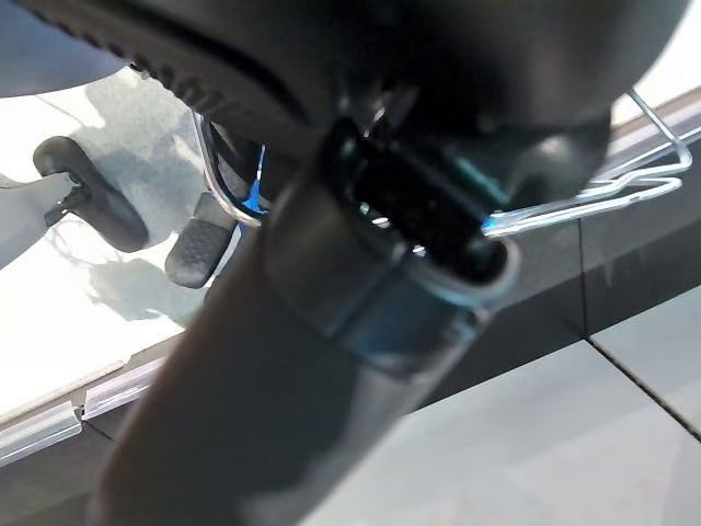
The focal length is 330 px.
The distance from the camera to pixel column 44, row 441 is 505 mm.
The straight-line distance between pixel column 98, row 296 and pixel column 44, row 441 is 241 mm.
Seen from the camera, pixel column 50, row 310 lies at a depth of 547 mm.
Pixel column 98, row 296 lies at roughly 547 mm from the camera.
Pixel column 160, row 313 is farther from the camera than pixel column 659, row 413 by 119 mm.
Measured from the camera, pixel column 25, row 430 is 504 mm away.
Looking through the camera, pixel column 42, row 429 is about 503 mm away.
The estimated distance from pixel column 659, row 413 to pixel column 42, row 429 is 931 mm.
